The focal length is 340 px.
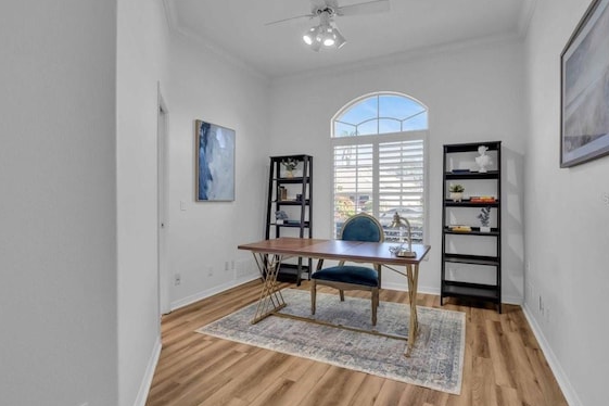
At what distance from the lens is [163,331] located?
299 cm

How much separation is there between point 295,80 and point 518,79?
2.89m

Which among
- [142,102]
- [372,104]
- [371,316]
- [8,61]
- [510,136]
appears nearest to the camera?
[8,61]

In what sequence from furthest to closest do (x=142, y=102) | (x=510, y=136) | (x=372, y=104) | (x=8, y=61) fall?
(x=372, y=104), (x=510, y=136), (x=142, y=102), (x=8, y=61)

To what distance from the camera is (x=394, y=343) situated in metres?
2.72

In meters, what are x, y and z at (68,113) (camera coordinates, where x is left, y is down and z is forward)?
(0.89, -0.34, 1.29)

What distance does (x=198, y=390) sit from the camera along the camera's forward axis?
209 cm

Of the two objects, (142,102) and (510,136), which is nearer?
(142,102)

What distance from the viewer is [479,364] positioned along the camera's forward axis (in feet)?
7.78

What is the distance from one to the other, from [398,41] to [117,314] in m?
3.91

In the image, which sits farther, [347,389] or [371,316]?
[371,316]

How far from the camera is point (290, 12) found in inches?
131

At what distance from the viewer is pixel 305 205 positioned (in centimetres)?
490

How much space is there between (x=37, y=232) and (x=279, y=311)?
2595mm

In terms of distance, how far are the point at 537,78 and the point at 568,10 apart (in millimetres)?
990

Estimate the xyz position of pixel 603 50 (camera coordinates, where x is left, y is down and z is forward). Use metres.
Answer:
(-1.33, -0.68, 1.48)

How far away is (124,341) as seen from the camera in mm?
1599

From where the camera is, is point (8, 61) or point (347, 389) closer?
point (8, 61)

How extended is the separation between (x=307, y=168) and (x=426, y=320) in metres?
2.59

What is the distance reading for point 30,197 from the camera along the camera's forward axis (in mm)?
1192

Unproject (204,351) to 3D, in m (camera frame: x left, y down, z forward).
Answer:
(0.76, 1.13, 2.61)

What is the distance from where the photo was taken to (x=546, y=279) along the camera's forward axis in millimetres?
2575

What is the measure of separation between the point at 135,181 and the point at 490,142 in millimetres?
3455
